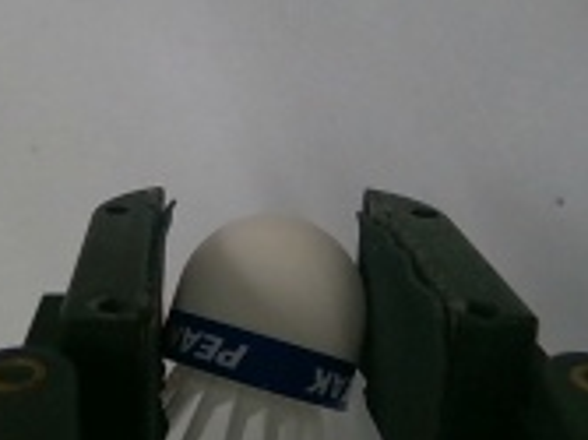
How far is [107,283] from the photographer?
7.8 centimetres

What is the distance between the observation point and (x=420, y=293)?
0.259 ft

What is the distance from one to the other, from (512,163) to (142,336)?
9.6 cm

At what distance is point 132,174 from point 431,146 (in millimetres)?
60

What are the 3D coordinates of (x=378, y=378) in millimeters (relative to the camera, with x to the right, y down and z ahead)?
(9, 18, 91)

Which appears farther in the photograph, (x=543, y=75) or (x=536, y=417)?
(x=543, y=75)

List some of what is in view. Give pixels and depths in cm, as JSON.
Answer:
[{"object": "shuttlecock", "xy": [262, 300], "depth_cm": 8.2}]

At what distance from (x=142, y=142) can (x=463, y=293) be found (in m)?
0.097

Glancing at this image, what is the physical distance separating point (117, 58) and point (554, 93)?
0.087 meters

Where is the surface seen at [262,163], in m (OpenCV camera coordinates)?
(-0.007, -0.011, 0.154)

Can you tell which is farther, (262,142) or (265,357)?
(262,142)

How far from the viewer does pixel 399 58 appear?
15.3cm

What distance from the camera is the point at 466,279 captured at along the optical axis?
0.079 m

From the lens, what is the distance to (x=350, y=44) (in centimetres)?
15.4

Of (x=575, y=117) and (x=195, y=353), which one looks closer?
(x=195, y=353)

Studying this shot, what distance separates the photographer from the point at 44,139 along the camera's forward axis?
0.528 ft

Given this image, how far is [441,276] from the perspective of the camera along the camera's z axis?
0.079m

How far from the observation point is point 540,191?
0.147m
